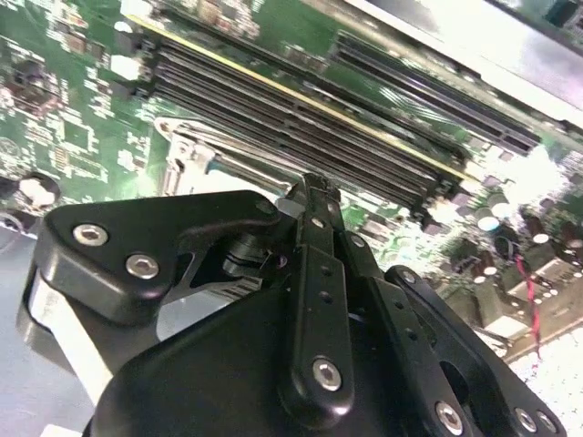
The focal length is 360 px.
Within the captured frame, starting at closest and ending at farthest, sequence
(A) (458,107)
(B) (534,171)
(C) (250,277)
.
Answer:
(C) (250,277) < (A) (458,107) < (B) (534,171)

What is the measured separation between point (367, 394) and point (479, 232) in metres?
0.142

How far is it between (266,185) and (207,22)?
7.5cm

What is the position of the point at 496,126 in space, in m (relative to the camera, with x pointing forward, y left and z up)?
(0.139, -0.080, 0.035)

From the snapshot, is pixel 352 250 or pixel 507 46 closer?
pixel 507 46

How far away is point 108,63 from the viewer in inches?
6.30

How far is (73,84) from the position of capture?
0.169 m

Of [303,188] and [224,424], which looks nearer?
[224,424]

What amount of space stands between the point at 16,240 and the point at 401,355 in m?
0.255

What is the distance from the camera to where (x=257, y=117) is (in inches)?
6.39

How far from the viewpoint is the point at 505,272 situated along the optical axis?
0.636 feet

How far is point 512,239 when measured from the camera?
0.172 metres

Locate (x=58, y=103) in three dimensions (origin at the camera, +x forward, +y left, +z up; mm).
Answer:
(177, 115, 56)

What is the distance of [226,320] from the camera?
0.072 metres

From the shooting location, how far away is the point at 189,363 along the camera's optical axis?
2.38 inches

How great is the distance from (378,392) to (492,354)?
0.140 feet

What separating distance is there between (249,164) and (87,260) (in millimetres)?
119

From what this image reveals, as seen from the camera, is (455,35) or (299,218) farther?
(299,218)

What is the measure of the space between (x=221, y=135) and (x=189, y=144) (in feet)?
0.054

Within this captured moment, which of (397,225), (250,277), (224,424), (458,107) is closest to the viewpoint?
(224,424)

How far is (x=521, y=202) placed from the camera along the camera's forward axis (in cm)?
16.9

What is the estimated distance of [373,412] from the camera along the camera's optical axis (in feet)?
0.222

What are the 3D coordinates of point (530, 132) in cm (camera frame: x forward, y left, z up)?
(14.1, -9.5, 3.3)
